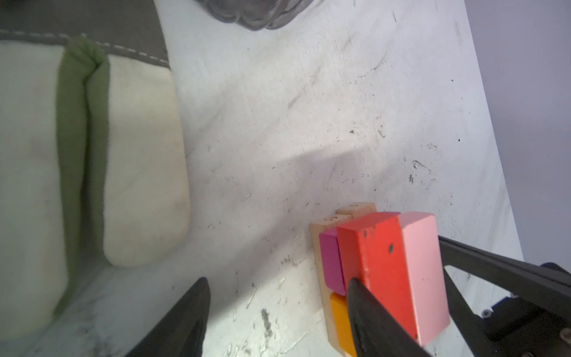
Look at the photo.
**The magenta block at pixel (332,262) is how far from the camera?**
approx. 109 millimeters

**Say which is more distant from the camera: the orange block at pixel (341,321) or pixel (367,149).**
pixel (367,149)

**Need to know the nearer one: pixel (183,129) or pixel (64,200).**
pixel (64,200)

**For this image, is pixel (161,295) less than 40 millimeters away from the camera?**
no

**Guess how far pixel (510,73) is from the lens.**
approx. 338 millimeters

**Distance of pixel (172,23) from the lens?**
approx. 102 millimeters

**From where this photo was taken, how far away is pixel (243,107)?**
approx. 117 millimeters

